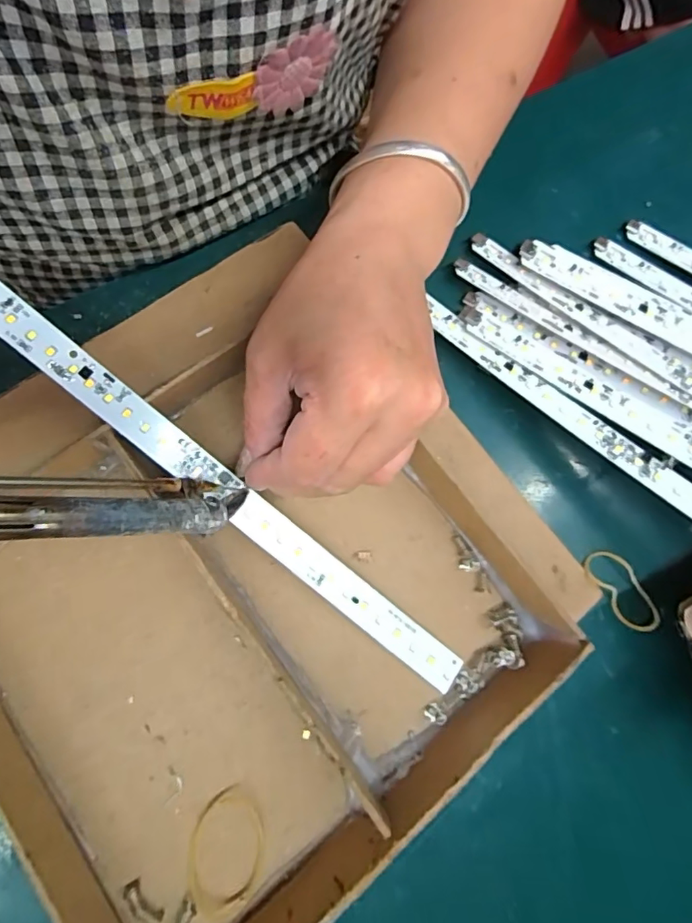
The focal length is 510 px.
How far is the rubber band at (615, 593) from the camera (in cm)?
25.3
